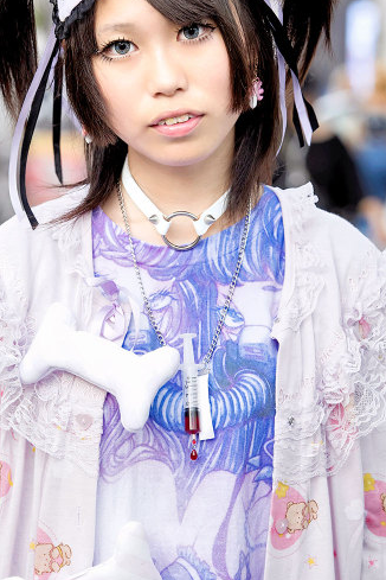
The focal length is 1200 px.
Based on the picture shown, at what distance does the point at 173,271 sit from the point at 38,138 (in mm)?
8201

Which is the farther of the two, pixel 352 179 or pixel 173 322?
pixel 352 179

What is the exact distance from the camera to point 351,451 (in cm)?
186

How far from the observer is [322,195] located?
559 centimetres

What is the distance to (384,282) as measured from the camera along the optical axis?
189 centimetres

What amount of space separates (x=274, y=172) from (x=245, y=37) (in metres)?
0.37

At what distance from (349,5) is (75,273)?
30.8 m

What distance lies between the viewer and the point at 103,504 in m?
1.80

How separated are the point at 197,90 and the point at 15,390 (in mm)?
527

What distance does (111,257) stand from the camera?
74.8 inches

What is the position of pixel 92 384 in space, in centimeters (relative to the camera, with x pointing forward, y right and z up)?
(180, -15, -14)

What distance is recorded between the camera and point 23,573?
183 centimetres

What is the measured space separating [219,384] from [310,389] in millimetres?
139

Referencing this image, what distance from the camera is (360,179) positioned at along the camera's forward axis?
5.78 m

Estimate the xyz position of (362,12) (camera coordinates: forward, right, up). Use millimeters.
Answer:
(28061, 3956, 6452)

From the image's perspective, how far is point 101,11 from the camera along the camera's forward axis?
1.78 m

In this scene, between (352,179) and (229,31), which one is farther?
(352,179)

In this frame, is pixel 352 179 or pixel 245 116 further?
pixel 352 179

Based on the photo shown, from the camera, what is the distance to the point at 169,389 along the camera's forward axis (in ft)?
5.98

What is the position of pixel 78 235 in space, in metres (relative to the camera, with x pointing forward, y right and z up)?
(1.91, -0.18, 0.09)

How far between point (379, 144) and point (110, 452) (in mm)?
6804
